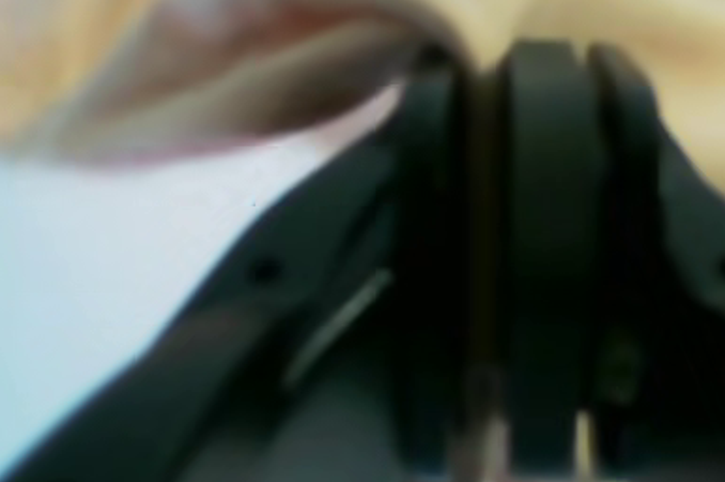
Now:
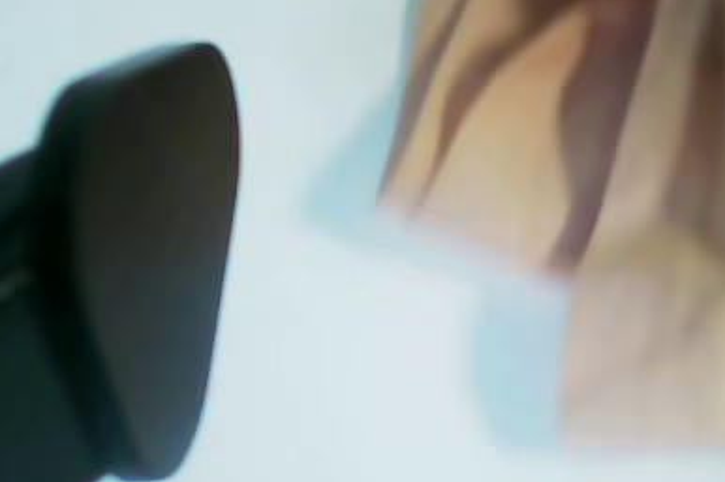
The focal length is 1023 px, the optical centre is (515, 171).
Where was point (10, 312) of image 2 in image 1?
on the gripper
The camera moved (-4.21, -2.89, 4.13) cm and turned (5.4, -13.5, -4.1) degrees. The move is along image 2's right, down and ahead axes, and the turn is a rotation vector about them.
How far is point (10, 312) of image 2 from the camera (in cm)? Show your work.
In image 1: it moves with the camera, so can't triangulate
Estimated depth ≈ 7.8 cm
